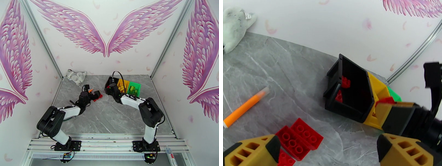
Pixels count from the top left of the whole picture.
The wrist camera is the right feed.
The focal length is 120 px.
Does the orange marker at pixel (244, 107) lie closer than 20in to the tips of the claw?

yes

